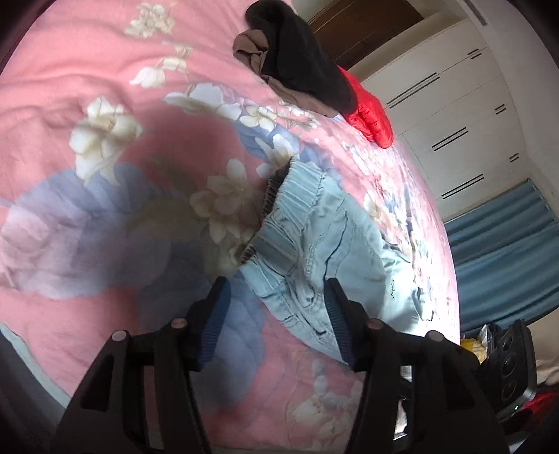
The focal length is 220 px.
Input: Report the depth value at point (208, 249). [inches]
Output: 5.6 in
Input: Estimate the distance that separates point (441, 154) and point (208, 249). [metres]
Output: 3.057 m
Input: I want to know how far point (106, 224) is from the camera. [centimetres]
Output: 9.5 cm
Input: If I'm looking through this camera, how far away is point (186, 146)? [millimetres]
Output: 151 mm
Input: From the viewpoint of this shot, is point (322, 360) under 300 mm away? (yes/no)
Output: yes
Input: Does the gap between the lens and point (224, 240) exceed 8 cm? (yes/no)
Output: yes
